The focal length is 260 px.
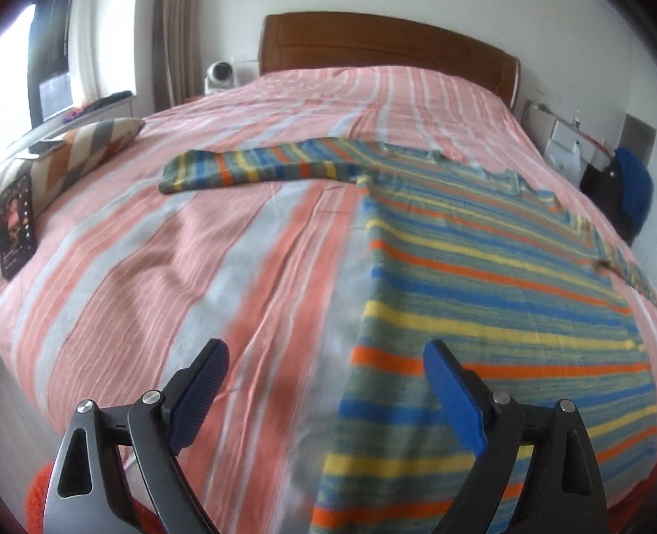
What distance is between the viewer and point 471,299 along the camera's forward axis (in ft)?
0.538

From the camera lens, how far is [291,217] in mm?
222

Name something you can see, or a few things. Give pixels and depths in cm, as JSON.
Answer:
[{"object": "striped sweater", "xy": [498, 286], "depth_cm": 17.5}]

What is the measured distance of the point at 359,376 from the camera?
123 millimetres

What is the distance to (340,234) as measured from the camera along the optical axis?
20.8 cm

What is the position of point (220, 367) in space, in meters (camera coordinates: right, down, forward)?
(-0.046, 0.042, 0.099)

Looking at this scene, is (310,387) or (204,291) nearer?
(310,387)

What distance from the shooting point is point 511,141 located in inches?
31.90

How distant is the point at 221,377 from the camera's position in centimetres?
9.9

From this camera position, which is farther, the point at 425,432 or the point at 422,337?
the point at 422,337

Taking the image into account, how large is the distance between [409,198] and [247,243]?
170 millimetres

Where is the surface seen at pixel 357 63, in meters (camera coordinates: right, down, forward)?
(0.195, -1.333, 1.345)

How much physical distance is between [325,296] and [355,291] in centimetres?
1.9

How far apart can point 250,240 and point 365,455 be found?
0.164 metres

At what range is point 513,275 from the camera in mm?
186

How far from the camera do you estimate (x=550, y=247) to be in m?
0.226

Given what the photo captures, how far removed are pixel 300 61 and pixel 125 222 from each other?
1821mm

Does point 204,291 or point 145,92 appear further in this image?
point 145,92
